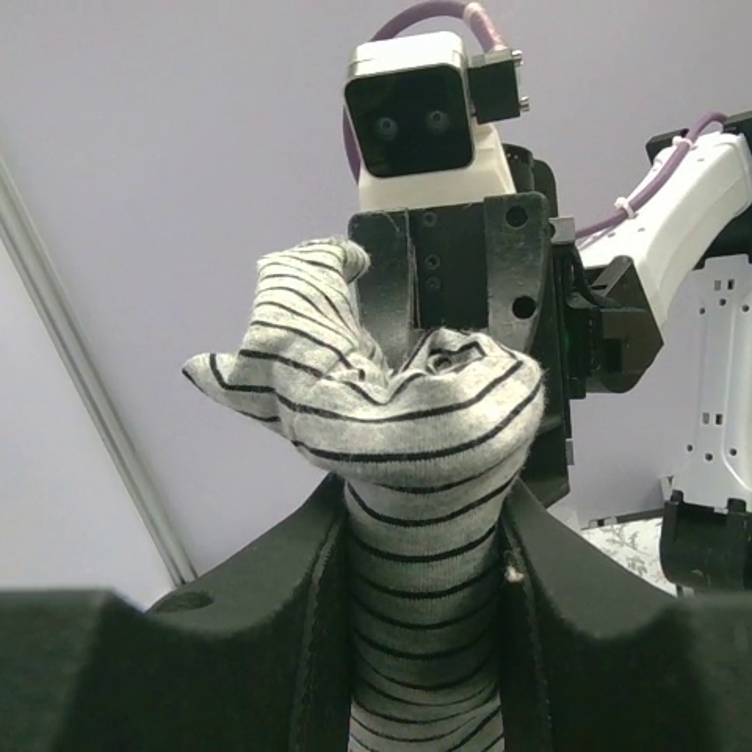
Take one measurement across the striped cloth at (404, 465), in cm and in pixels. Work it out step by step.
True size ≈ 8.7 cm
Edge pixels: (305, 242), (496, 674)
Size in pixels = √((496 − 305)² + (674 − 242)²) = 472 px
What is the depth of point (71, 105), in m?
0.805
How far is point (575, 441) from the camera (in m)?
0.853
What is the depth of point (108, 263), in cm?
87.5
